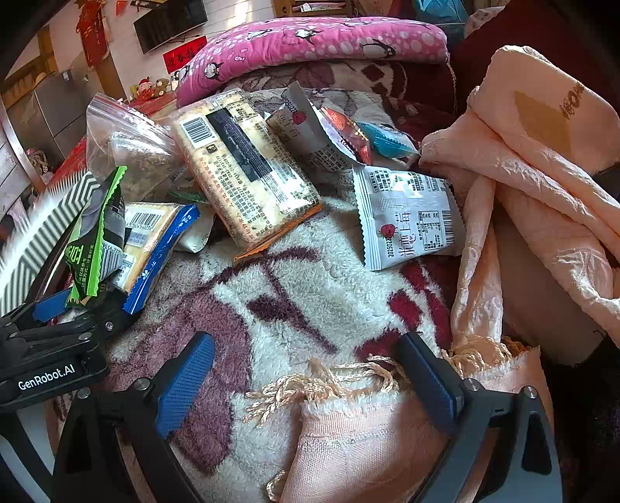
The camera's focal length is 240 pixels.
How far away does the fluffy rug located at column 310, row 294 sit from the point where this was shot? Give it in cm. A rough figure will do.
Answer: Roughly 12 cm.
From where this photo was taken, how far away is the white strawberry sachet located at column 407, row 220? Give it in cm. A rough figure will do.
Answer: Roughly 13 cm.
Could you check if the point at column 176, row 436 is closer to the camera than 20 cm?
Answer: Yes.
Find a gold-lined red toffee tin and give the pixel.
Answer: No gold-lined red toffee tin visible.
Tell me which of the long orange-edged cracker pack and the point at column 286, row 429 sits nearer to the lens.
Answer: The point at column 286, row 429.
Say the depth of the point at column 143, row 259. Give it in cm. A rough figure will do.
Answer: Roughly 11 cm.
